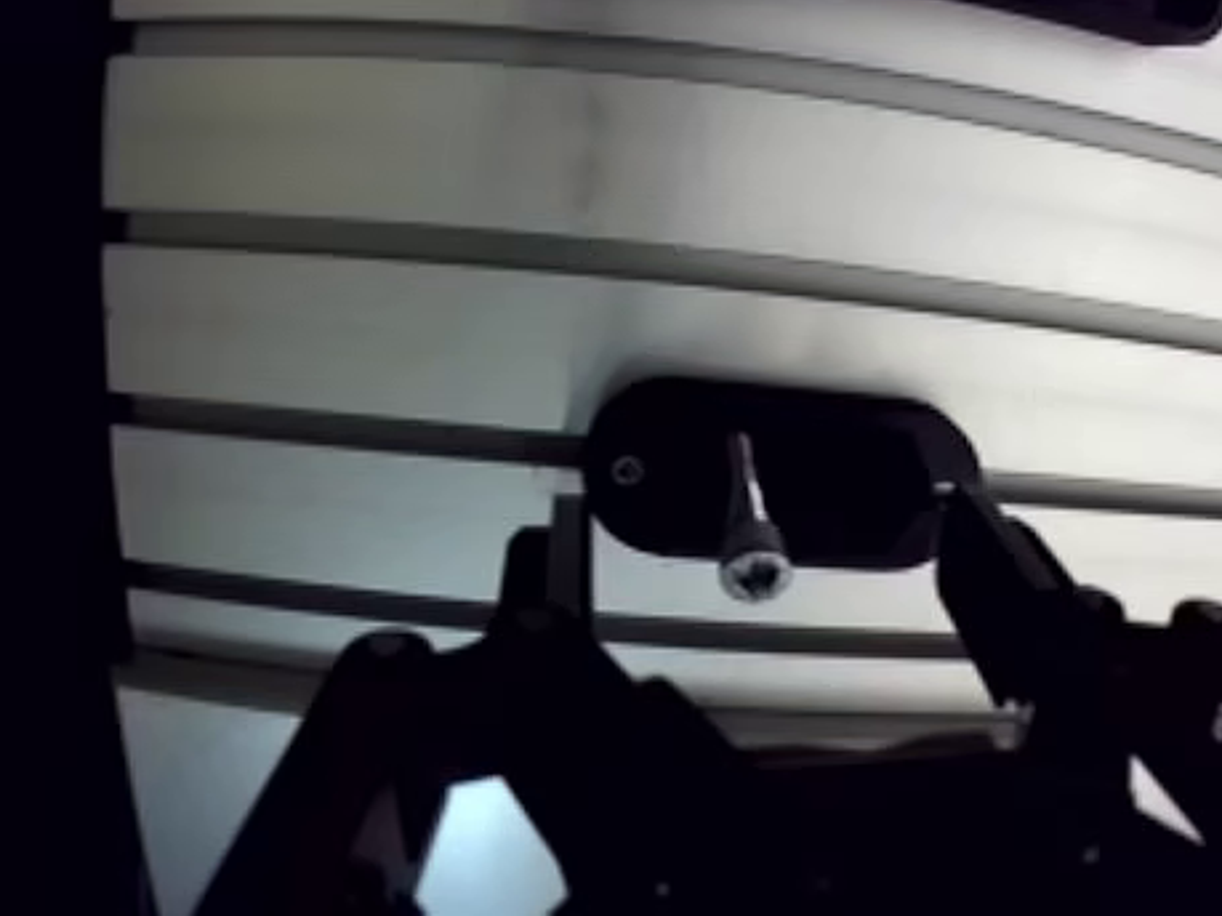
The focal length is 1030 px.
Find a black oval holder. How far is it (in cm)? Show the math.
Location: (776, 469)
Endpoints: (578, 460), (933, 491)
Apparent size = √((933 − 578)² + (491 − 460)²) = 356 px
Physical size ≈ 9.0 cm
Distance from the camera = focal length × physical size ÷ apparent size = 1030 × 9.0 ÷ 356 = 26.0 cm
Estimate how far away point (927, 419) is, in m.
0.25
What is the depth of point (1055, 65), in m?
0.23
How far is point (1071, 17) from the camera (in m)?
0.21
